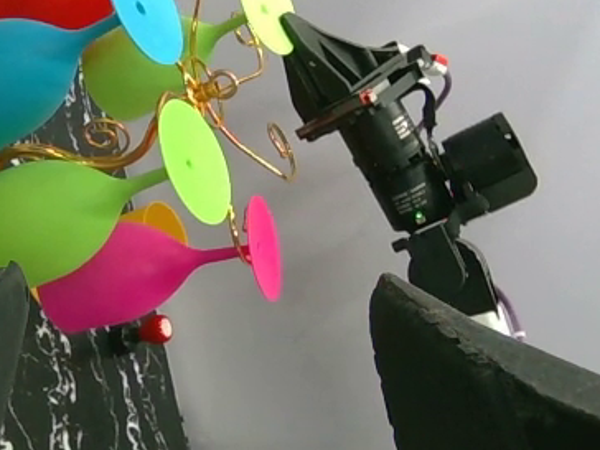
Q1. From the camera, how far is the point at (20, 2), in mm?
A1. About 446 millimetres.

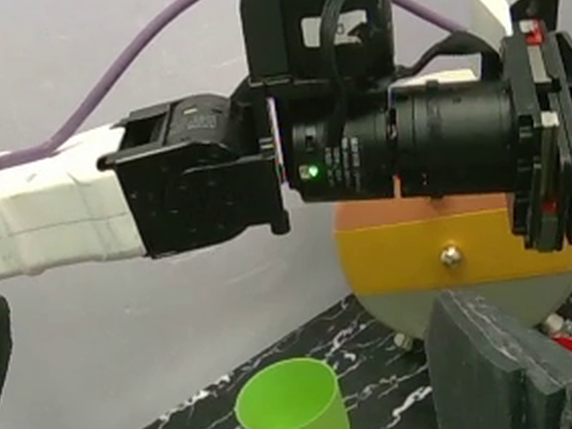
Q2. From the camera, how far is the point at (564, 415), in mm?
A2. About 90 millimetres.

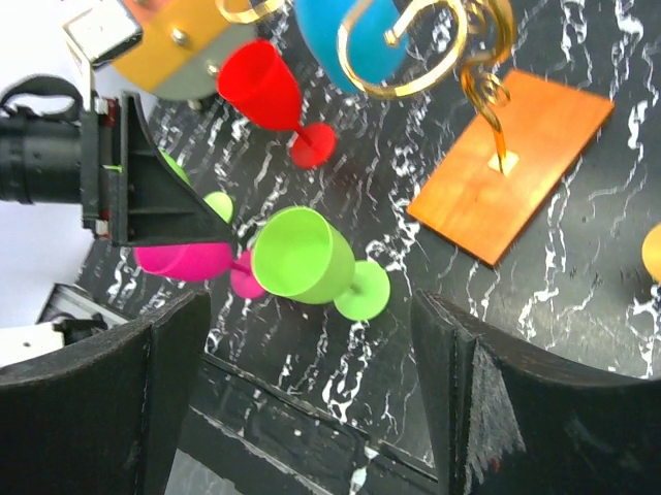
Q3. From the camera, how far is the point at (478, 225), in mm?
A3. About 439 millimetres.

